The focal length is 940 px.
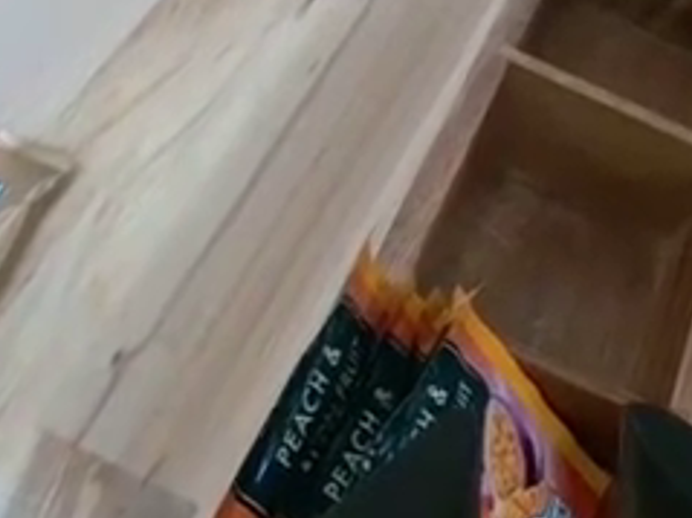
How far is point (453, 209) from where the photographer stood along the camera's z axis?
25.6 cm

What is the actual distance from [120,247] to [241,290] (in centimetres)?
3.3

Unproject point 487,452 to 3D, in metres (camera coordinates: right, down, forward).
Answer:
(0.028, 0.038, 0.180)

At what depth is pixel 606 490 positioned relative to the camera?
202 millimetres

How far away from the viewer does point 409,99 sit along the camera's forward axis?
287mm

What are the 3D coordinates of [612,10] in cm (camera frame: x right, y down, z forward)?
(8.7, -8.1, 30.0)

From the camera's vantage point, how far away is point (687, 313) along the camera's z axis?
0.216 metres

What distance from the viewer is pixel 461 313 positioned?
0.184 m

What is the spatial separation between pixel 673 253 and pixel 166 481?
14.8 centimetres

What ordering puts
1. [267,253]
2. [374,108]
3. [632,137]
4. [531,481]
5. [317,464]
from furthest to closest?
[374,108]
[267,253]
[632,137]
[531,481]
[317,464]

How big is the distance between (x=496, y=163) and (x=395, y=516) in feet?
0.647

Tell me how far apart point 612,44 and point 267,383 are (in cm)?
15.8

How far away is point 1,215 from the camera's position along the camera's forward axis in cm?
24.7

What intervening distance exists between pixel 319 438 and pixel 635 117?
0.396 feet

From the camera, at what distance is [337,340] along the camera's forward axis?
0.174 m

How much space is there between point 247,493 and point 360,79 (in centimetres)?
16.3

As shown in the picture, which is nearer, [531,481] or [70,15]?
[531,481]

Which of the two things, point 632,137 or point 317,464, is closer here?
point 317,464

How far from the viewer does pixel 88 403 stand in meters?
0.230

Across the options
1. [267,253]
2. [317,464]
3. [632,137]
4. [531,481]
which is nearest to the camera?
[317,464]

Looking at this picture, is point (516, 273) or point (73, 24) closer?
point (516, 273)

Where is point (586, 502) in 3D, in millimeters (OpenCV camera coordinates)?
(52, 53, 197)

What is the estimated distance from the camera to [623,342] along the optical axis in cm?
24.8
